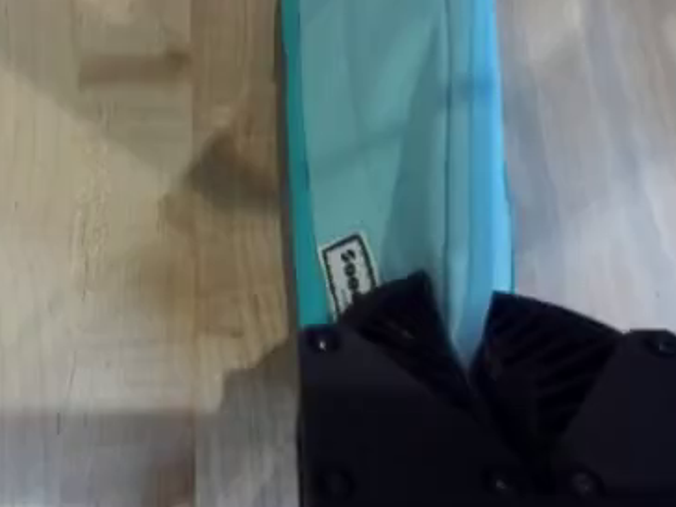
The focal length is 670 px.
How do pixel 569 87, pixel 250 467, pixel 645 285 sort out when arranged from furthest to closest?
1. pixel 569 87
2. pixel 645 285
3. pixel 250 467

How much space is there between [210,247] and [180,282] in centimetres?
1.9

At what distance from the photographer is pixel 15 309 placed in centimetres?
23.7

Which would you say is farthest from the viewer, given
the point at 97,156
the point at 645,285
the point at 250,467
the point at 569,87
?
the point at 569,87

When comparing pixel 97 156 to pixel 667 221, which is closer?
pixel 97 156

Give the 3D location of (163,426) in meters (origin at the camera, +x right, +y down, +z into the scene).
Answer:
(-0.063, 0.062, 0.238)

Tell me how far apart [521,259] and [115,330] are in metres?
0.172

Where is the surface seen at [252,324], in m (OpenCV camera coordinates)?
(-0.033, 0.028, 0.258)

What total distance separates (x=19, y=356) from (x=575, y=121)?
265 millimetres

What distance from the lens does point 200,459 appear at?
0.780 feet

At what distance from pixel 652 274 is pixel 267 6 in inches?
8.29

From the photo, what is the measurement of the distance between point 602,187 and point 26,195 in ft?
0.823

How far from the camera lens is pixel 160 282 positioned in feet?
0.832

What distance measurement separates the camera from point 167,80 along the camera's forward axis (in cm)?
28.1

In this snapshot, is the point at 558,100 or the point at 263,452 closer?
the point at 263,452

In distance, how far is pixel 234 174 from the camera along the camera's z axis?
0.275 metres

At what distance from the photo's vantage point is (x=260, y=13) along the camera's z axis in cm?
30.3

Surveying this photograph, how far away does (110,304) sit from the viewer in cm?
24.6

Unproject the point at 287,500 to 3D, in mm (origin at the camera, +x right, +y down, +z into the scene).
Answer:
(-18, 89, 241)

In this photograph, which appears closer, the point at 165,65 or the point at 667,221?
the point at 165,65

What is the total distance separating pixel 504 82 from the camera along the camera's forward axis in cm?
32.7

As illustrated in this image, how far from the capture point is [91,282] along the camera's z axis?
0.247m

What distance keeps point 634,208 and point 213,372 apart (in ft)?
0.681
